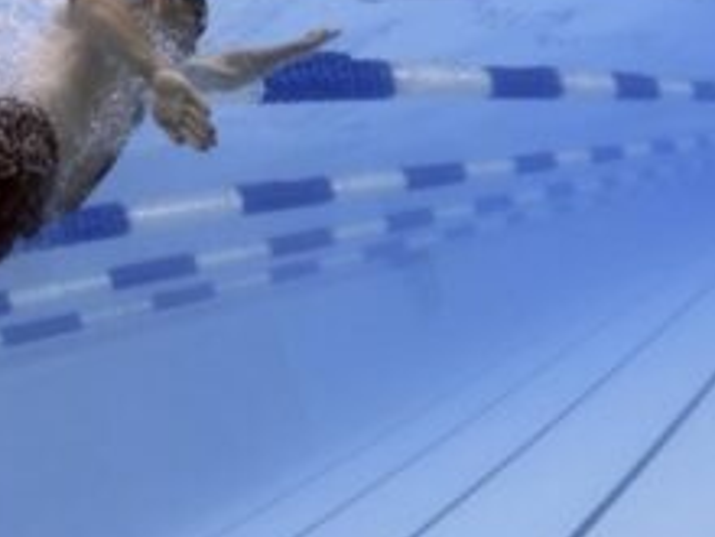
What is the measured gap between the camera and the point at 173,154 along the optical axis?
7.63 metres

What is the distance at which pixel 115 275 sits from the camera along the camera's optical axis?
8.62 meters

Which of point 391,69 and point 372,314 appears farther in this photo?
point 372,314

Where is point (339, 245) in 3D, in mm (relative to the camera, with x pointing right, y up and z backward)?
(-176, 205, -12089)

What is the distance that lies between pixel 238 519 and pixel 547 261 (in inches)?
329

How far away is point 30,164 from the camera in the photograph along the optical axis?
10.1 feet

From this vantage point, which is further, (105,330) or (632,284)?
(632,284)

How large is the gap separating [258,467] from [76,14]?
7455mm

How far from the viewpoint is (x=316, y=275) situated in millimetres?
12169

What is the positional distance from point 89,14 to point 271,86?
221cm

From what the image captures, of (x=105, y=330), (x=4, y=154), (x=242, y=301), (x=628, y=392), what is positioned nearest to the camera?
(x=4, y=154)

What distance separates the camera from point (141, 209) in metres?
6.78

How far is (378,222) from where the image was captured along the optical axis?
12.5m

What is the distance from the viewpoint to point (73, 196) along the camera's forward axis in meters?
3.46

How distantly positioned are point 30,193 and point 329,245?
28.6 ft

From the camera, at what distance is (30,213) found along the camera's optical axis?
3169 mm

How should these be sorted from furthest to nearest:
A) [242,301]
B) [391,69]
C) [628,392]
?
[242,301] → [628,392] → [391,69]

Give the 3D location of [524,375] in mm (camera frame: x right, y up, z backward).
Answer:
(1241, -806, -10517)

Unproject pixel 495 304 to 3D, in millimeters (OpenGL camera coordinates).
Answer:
(1467, -381, -15023)

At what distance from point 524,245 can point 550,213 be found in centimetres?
110

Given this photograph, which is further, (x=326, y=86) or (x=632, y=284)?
(x=632, y=284)

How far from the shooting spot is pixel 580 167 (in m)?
16.3

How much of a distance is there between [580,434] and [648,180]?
13780 mm
